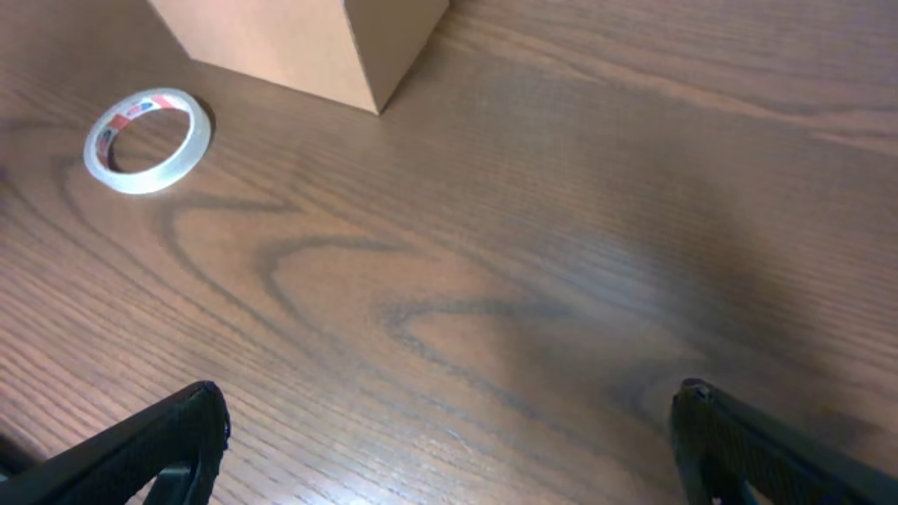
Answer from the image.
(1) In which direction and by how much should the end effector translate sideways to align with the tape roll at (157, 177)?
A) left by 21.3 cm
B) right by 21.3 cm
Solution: A) left by 21.3 cm
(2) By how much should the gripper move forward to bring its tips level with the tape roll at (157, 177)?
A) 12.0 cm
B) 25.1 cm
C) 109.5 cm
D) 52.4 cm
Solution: B) 25.1 cm
